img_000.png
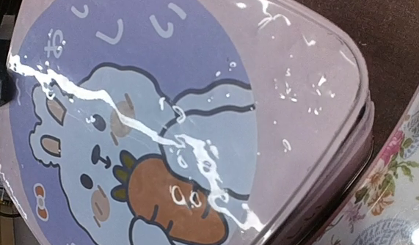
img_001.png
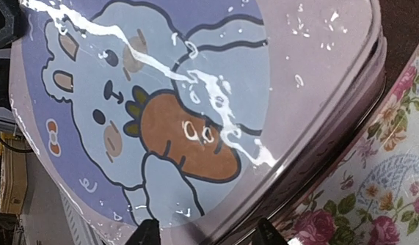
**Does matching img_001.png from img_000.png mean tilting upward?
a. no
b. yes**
a.

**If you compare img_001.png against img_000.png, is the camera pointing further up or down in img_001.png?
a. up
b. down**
b.

